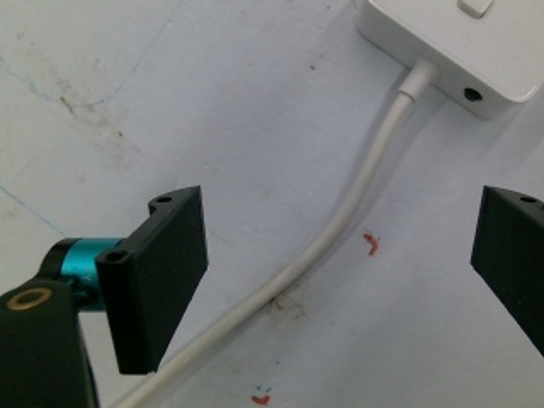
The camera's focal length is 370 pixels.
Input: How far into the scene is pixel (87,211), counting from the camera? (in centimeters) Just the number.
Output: 20.2
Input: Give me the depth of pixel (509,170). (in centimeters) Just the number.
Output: 17.2
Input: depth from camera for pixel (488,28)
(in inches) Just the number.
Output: 5.8
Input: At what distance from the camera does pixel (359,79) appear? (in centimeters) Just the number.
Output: 18.3
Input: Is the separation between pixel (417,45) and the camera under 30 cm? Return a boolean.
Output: true
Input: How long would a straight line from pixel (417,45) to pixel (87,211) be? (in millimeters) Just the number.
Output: 182
